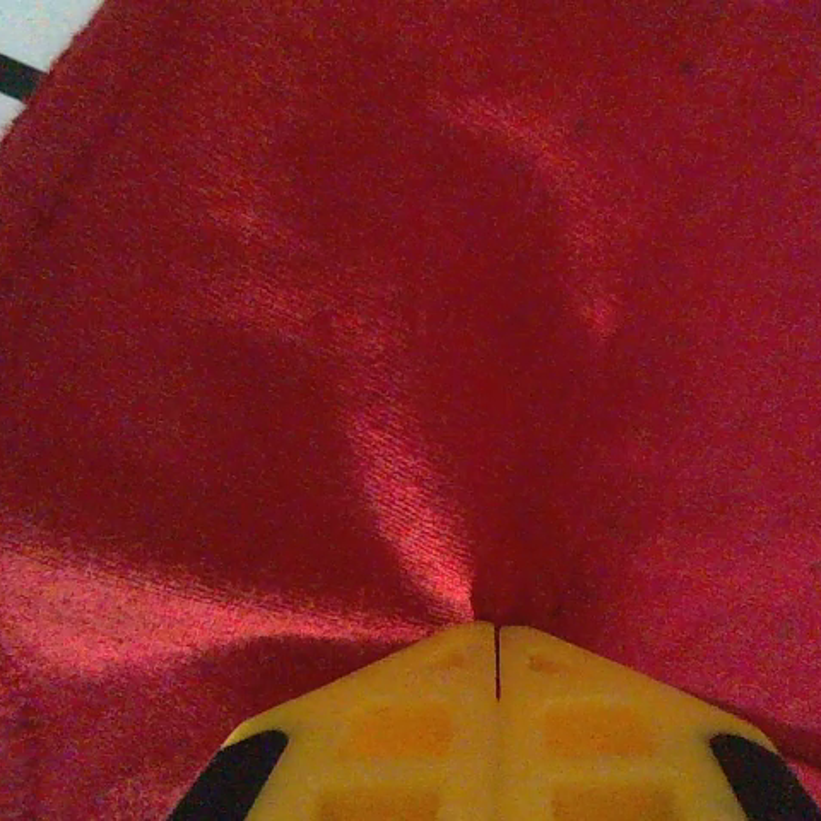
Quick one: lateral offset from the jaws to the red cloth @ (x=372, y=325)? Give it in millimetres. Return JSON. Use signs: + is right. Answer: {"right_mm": -15}
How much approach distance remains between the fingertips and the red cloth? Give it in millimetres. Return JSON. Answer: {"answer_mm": 10}
